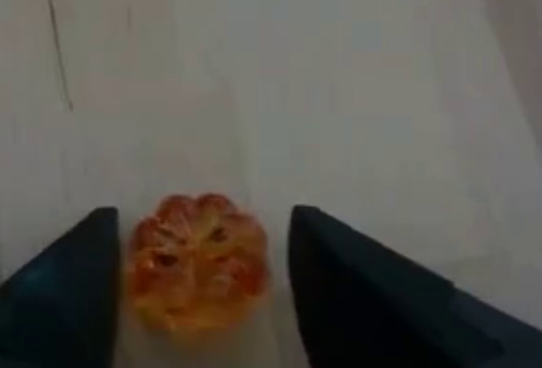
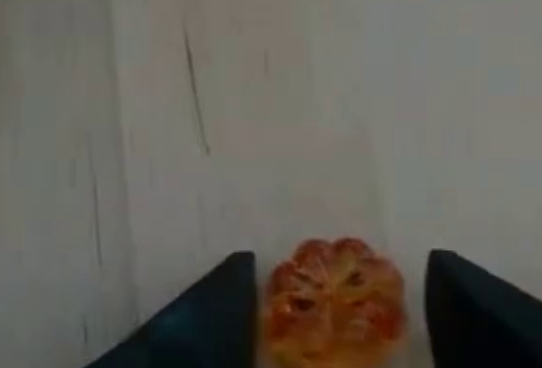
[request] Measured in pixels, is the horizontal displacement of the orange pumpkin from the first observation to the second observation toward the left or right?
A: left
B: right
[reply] B
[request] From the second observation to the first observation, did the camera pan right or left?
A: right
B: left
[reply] A
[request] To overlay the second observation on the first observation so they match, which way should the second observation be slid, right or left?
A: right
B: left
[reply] B
